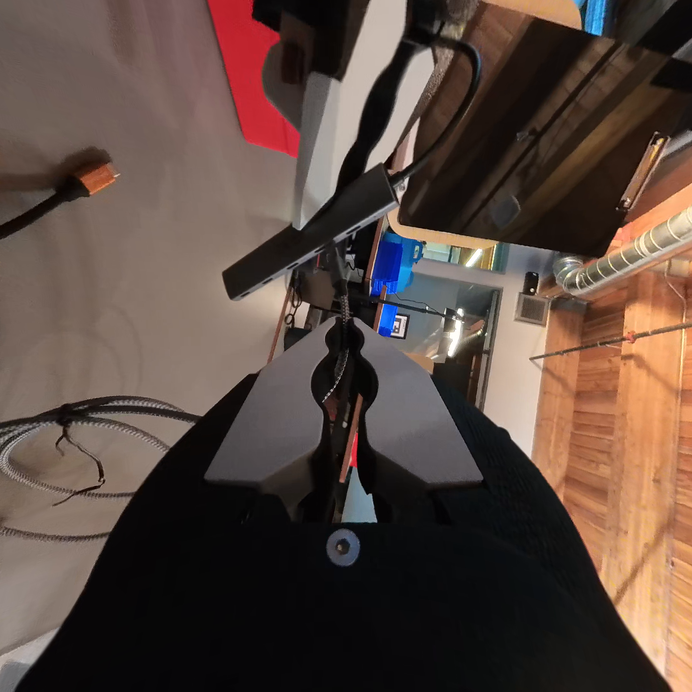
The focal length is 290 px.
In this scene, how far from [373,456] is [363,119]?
161mm

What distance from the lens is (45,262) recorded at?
0.155 m

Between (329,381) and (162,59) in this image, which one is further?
(162,59)

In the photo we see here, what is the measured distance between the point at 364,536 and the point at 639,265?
10.538 feet

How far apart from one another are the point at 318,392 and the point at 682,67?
780 millimetres

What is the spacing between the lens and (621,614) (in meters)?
2.213

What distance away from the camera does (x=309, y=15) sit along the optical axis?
11.1cm

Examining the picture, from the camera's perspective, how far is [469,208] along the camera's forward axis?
518 mm

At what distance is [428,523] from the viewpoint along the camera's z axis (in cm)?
5.7

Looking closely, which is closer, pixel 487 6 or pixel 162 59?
pixel 162 59

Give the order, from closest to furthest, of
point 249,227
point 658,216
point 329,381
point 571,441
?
point 329,381 < point 249,227 < point 658,216 < point 571,441

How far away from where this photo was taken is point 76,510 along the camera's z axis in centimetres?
20.6

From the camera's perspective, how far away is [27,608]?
0.187 metres

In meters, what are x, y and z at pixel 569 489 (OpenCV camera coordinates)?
(2.599, 1.666, 3.368)

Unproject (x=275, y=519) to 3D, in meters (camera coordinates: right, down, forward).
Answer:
(-0.014, 0.034, 0.057)

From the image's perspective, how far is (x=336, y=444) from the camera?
1.723 meters

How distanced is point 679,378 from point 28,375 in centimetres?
377.0
